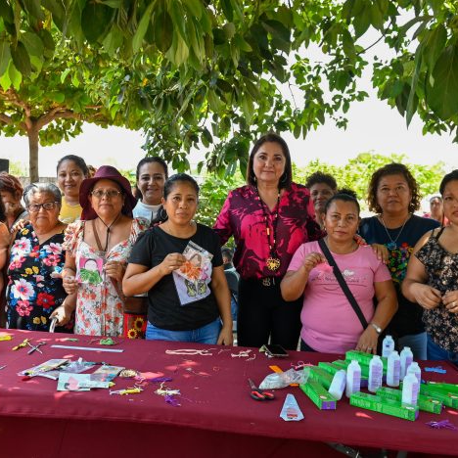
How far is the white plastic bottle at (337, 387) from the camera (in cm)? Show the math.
Opposite edges: (344, 370), (333, 398)
Actual span: about 13.1 cm
Span in pixels = sqrt((344 - 333)^2 + (398 - 370)^2) = 30 px
Focal length: about 510 px
Depth = focal length * actual span / span in pixels = 510 * 13.1 / 30 = 222.7 cm
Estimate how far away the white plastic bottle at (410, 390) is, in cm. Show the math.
Opposite edges: (412, 373), (408, 405)
Actual span: about 13.8 cm
Span in pixels = sqrt((412 - 408)^2 + (405 - 373)^2) = 32 px
Depth = focal length * actual span / span in pixels = 510 * 13.8 / 32 = 219.9 cm
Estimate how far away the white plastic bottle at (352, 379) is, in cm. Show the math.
Opposite edges: (352, 360), (351, 395)
Actual span: about 15.5 cm
Span in pixels = sqrt((352 - 351)^2 + (395 - 360)^2) = 35 px
Depth = focal length * actual span / span in pixels = 510 * 15.5 / 35 = 225.9 cm
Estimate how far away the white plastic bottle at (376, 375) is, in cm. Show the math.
Opposite edges: (377, 355), (374, 392)
Actual span: about 16.6 cm
Span in pixels = sqrt((377 - 374)^2 + (392 - 355)^2) = 37 px
Depth = focal length * actual span / span in pixels = 510 * 16.6 / 37 = 228.8 cm
